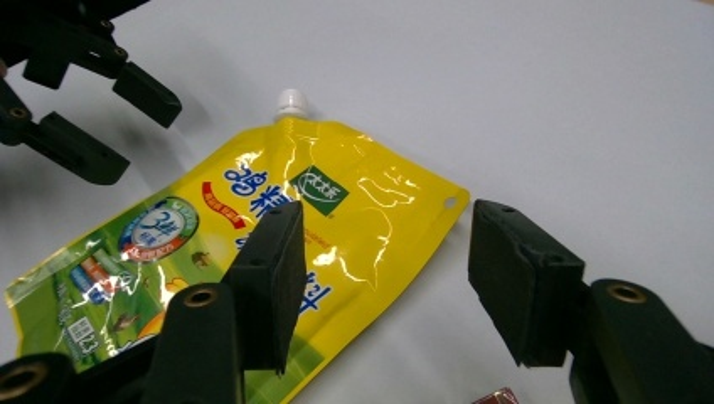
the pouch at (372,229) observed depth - 186 mm.
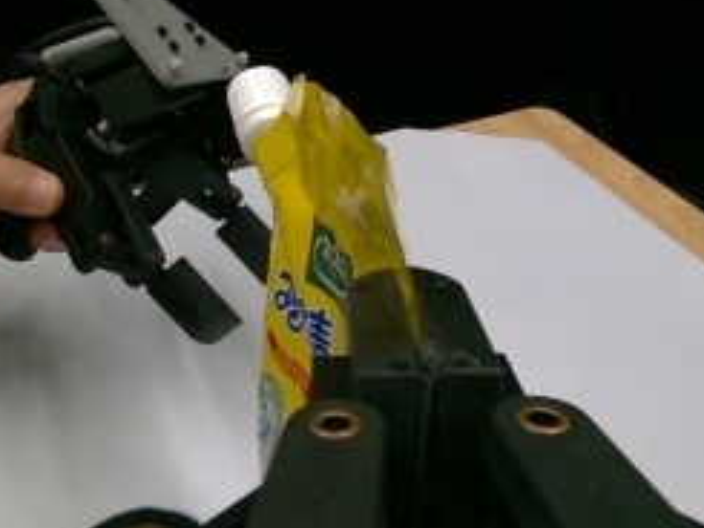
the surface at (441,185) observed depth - 517 mm.
